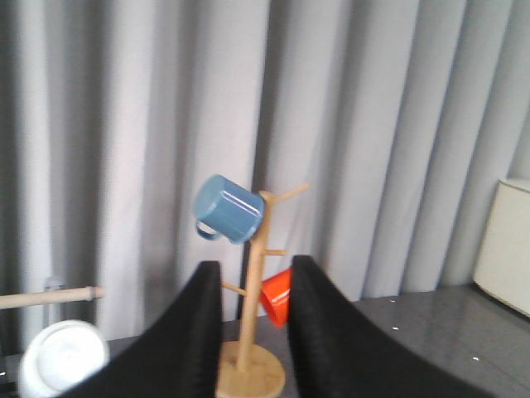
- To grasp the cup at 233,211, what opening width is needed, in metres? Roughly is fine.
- About 0.09 metres across.
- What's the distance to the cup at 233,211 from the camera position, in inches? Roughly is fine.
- Roughly 20 inches from the viewpoint.
